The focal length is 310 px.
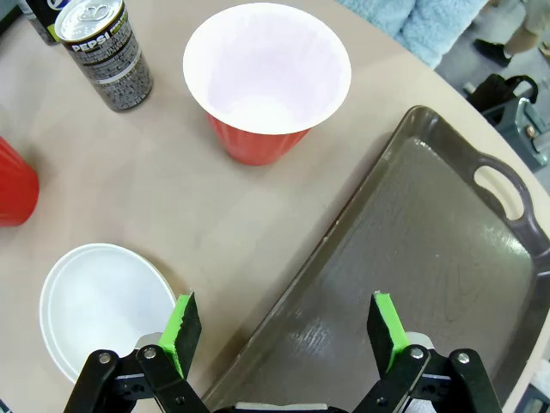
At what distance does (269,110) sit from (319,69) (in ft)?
0.258

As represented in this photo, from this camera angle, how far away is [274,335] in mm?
235

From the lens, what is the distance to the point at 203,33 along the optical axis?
0.160 m

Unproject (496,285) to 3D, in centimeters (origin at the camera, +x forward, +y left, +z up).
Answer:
(26.2, -23.1, -7.6)

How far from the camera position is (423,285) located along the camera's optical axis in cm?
25.5

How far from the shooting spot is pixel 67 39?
142mm

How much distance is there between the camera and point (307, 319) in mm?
240

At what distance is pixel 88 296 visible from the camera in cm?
21.6

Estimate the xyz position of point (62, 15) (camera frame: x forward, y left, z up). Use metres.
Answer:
(0.142, 0.143, 0.133)

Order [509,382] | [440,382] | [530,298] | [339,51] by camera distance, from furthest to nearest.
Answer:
[530,298] > [509,382] > [339,51] > [440,382]

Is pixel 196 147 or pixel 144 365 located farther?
pixel 196 147

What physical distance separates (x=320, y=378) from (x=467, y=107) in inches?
12.68

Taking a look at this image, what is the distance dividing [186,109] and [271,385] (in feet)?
0.813

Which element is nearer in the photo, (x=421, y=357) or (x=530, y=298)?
(x=421, y=357)

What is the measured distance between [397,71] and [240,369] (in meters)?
0.323

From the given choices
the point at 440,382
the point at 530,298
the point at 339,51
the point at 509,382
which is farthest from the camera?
the point at 530,298

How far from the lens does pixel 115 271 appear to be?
0.717 feet

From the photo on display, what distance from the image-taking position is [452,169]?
0.907ft

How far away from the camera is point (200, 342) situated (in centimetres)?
23.1

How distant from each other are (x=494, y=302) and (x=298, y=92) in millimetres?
283

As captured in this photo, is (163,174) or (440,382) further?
(163,174)

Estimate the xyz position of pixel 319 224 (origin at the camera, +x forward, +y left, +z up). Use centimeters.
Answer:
(25.6, -3.6, -0.9)

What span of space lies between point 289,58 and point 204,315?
0.206m
